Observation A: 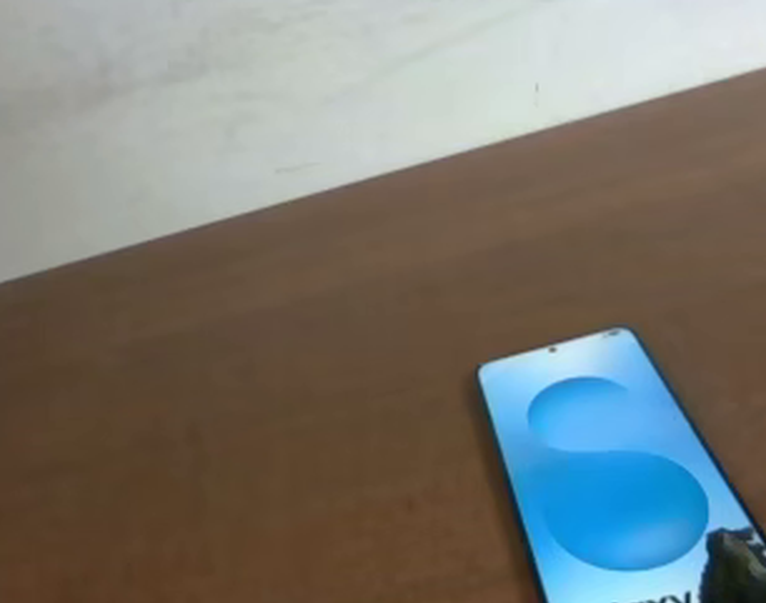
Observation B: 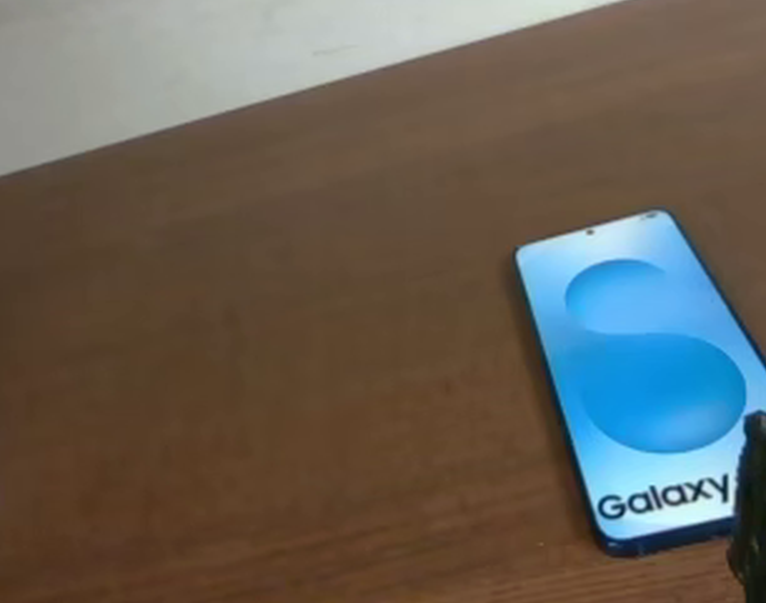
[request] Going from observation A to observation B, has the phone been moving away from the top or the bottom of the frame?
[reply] the bottom
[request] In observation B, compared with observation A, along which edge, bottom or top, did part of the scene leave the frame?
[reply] top
